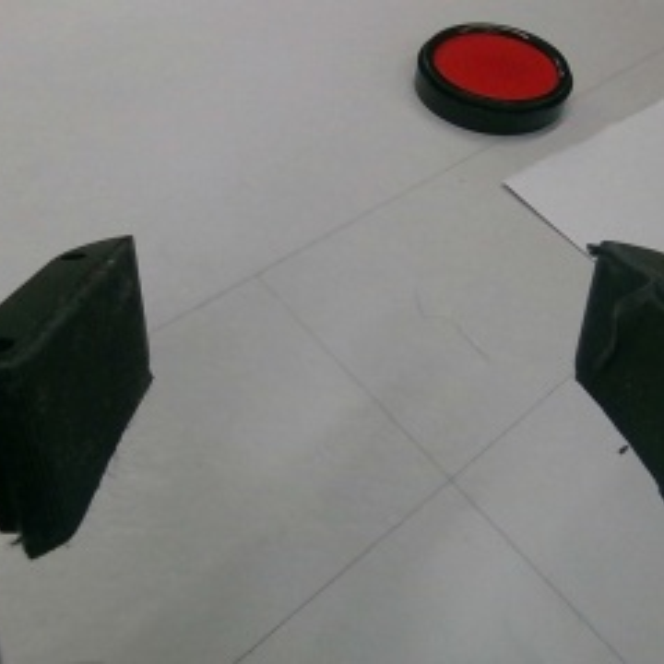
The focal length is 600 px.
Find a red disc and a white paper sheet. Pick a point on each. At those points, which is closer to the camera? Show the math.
Red disc: pixel (488, 62), depth ≈ 26.7 cm
White paper sheet: pixel (654, 186), depth ≈ 24.1 cm
Comparison: 24.1 < 26.7
Closer to the camera: white paper sheet
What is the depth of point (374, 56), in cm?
28.7
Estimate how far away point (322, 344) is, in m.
0.188
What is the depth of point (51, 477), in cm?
7.6
